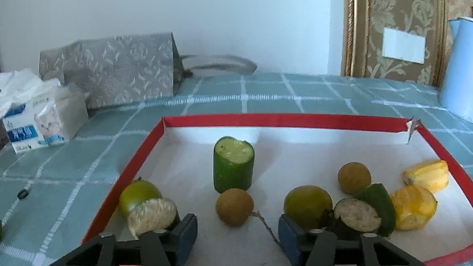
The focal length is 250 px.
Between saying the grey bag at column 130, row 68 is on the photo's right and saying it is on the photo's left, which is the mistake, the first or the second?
the first
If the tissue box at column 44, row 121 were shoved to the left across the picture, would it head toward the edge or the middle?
the edge
